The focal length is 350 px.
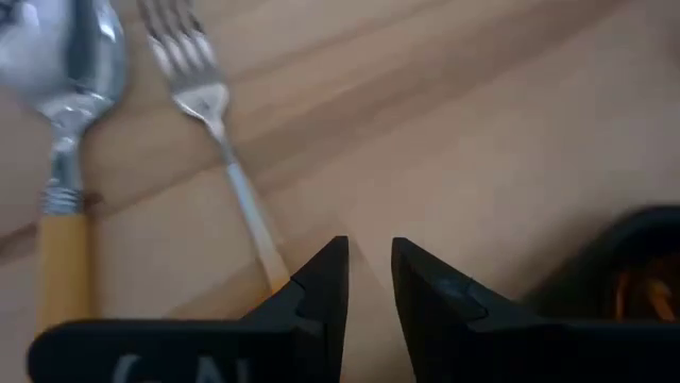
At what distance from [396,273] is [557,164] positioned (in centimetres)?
13.6

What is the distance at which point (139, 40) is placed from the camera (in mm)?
137

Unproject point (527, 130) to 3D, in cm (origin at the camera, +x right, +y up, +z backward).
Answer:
(9.7, 3.4, -18.0)

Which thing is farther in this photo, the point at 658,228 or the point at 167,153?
the point at 658,228

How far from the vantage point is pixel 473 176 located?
6.58 inches

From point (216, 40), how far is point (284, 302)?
0.413 feet

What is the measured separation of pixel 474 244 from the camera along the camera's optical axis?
16.1 centimetres

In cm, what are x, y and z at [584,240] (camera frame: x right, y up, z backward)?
(12.6, -2.4, -17.7)

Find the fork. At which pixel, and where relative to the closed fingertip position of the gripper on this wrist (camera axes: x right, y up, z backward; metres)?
[207, 106], offset (-0.065, 0.055, -0.029)

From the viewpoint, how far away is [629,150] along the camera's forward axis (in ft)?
0.646

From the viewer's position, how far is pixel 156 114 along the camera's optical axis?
0.135 metres

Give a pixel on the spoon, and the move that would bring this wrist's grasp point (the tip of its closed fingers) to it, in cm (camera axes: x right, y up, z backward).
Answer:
(64, 96), offset (-11.0, 5.4, -1.2)

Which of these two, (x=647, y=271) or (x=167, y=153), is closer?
(x=167, y=153)

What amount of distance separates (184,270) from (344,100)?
9.7cm

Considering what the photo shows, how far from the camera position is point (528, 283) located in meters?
0.165

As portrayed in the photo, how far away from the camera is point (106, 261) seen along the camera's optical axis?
12.2 centimetres

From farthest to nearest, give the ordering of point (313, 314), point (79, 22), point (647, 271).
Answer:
1. point (647, 271)
2. point (79, 22)
3. point (313, 314)

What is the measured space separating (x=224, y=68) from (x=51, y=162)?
0.236 feet

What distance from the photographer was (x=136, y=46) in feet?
0.448
